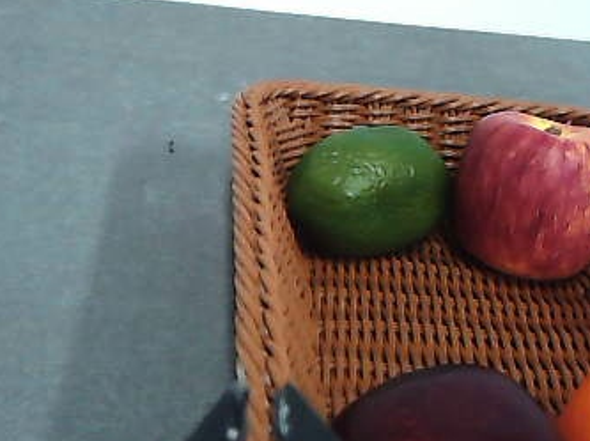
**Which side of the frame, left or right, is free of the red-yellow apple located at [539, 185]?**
Left.

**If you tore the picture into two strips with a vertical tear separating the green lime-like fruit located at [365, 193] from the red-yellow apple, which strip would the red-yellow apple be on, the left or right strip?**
Right.

